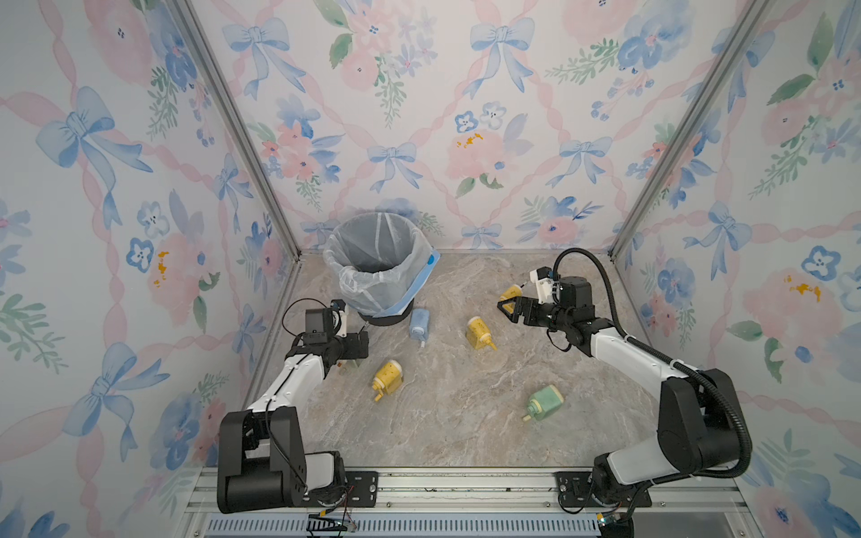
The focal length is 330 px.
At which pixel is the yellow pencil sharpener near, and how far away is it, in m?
(388, 379), 0.848 m
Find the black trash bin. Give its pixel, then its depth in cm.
(379, 322), 103.4 cm
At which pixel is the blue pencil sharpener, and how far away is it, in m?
(420, 318), 0.959 m
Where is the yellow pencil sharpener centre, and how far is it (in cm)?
(478, 333), 93.2 cm
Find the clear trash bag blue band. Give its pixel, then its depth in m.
(384, 259), 1.031 m
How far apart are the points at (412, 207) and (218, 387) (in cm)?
75.3
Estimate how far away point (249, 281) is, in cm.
98.7
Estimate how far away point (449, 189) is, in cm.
107.4
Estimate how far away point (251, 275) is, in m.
0.99
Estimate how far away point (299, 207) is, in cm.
111.9
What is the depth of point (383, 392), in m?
0.87
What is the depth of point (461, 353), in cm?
97.9
